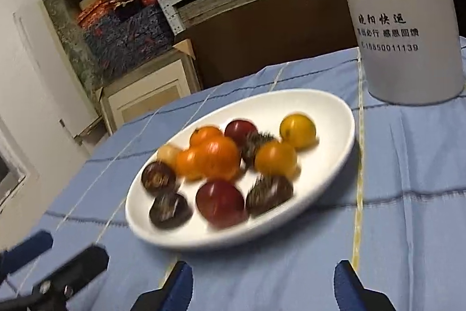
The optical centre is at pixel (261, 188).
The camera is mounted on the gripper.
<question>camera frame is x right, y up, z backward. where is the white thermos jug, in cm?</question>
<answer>(14.2, 19.6, -22.6)</answer>
